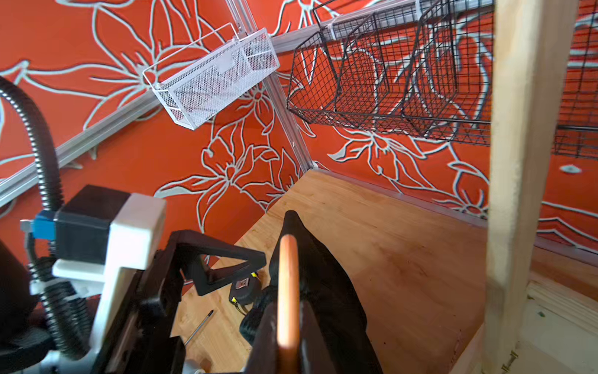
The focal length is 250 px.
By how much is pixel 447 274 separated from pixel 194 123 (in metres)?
0.544

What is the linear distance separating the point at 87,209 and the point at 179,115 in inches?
17.03

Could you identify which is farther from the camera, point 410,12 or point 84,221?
point 410,12

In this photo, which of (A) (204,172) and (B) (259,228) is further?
(B) (259,228)

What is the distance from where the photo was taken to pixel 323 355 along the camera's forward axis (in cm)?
7.0

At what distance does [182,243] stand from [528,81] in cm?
26.2

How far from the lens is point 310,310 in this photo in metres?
0.089

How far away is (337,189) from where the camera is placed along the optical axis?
0.748 meters

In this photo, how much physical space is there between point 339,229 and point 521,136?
0.510 metres

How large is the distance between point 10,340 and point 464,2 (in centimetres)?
51.6

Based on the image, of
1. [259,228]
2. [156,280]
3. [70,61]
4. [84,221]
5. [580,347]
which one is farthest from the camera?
[259,228]

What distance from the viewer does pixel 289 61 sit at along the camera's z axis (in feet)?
2.109

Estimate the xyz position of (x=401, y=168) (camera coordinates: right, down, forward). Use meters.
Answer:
(0.245, -0.044, 0.611)

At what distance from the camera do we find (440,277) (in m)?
0.467

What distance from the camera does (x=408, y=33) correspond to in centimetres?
39.7

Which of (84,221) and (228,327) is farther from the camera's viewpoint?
(228,327)

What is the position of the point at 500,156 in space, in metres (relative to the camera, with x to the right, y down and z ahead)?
(0.121, -0.017, 0.155)

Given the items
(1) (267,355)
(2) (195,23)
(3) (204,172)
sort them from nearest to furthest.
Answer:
(1) (267,355)
(2) (195,23)
(3) (204,172)

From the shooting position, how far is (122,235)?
0.144m

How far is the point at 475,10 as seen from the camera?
0.324 m

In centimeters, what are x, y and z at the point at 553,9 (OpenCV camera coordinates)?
(10.9, -7.1, 10.8)

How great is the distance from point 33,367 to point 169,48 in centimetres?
59.3

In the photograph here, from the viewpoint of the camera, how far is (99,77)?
495 mm
